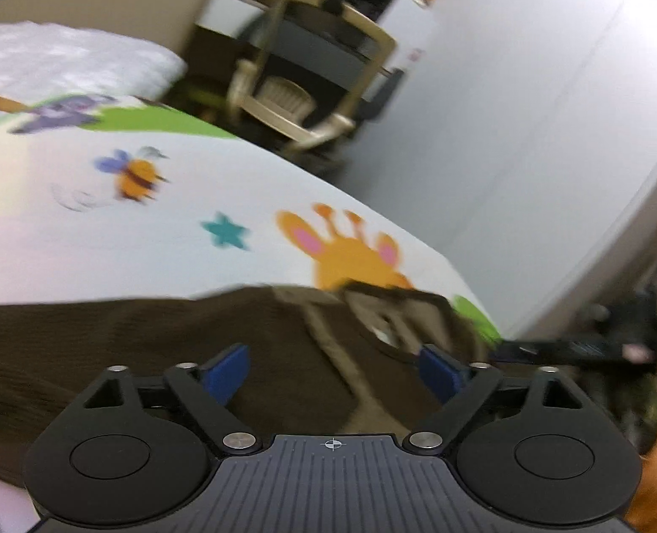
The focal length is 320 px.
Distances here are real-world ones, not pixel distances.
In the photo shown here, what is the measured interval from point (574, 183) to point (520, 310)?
37.6cm

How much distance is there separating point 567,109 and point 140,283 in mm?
1031

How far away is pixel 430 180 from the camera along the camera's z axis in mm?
1064

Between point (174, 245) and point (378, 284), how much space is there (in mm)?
216

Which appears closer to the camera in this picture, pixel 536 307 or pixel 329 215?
pixel 329 215

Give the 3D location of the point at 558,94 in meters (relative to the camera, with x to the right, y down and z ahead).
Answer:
(0.677, -0.516, 0.652)

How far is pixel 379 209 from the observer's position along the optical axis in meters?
1.26

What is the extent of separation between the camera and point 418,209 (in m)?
1.09

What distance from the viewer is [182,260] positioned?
0.23 meters

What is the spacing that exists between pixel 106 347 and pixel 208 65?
133.0 centimetres

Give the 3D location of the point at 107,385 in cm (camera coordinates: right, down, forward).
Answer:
(-6.6, 3.5, 7.4)

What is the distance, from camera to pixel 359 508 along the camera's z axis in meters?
0.04

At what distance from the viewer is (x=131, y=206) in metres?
0.22

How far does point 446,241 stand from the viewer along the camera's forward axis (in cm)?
97.5

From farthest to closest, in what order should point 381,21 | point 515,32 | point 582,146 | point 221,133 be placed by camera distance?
1. point 381,21
2. point 515,32
3. point 582,146
4. point 221,133

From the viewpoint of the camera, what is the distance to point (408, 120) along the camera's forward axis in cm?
119.5

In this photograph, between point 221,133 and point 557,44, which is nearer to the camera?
point 221,133

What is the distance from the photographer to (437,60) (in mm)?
1084

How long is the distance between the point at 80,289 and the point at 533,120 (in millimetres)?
1061

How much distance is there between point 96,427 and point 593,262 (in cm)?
87.5

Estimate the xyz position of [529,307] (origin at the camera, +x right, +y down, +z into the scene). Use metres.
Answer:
(0.525, 0.105, 0.710)

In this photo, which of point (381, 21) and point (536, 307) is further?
point (381, 21)

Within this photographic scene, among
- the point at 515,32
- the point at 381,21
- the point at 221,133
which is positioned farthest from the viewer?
the point at 381,21
